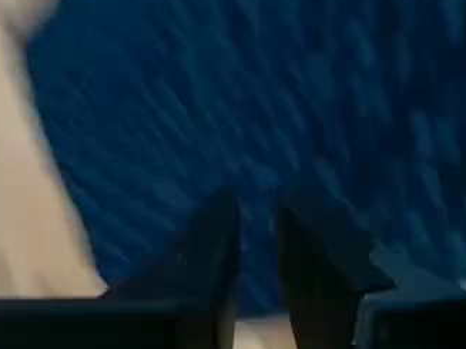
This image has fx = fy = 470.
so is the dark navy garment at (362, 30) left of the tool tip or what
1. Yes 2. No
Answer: 2
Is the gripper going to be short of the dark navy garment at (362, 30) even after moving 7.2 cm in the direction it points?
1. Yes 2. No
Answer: 1
